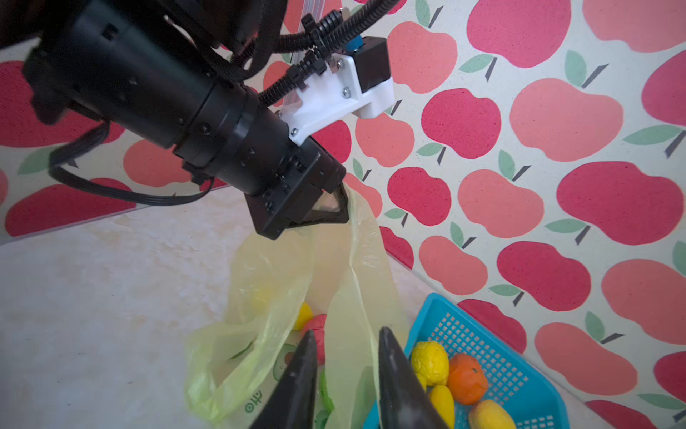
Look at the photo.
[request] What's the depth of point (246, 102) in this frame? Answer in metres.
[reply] Point (246, 102) is at a depth of 0.144 metres.
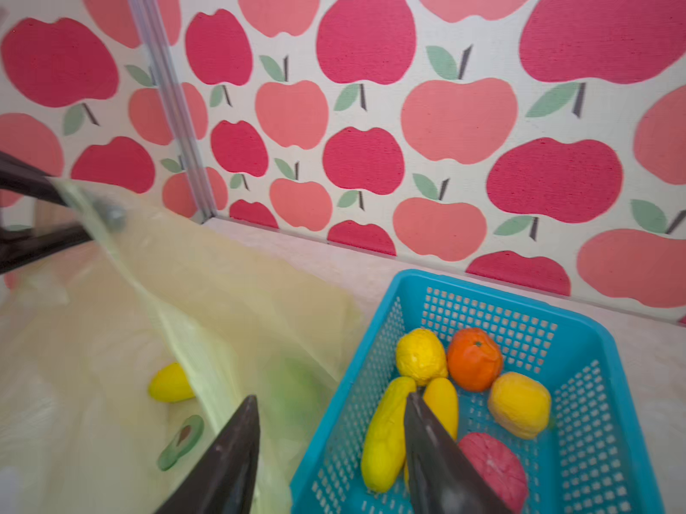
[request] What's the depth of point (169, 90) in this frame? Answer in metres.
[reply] Point (169, 90) is at a depth of 0.677 metres.
